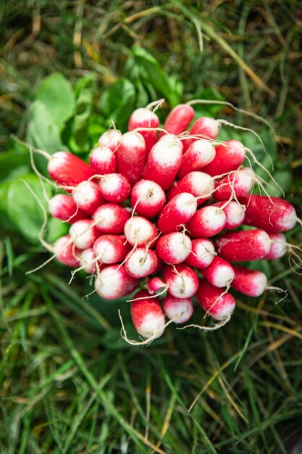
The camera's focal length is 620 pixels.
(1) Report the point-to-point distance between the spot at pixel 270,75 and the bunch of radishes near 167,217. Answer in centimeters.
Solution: 20.6 centimeters.
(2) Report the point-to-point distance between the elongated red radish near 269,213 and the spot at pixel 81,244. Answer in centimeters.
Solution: 12.0 centimeters.
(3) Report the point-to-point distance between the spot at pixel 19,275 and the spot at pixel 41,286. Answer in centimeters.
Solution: 2.5 centimeters.
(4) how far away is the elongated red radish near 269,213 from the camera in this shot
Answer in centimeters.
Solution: 39.2 centimeters.
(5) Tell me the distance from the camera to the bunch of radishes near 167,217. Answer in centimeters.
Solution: 37.7 centimeters.
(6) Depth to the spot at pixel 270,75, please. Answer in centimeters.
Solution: 51.7 centimeters.
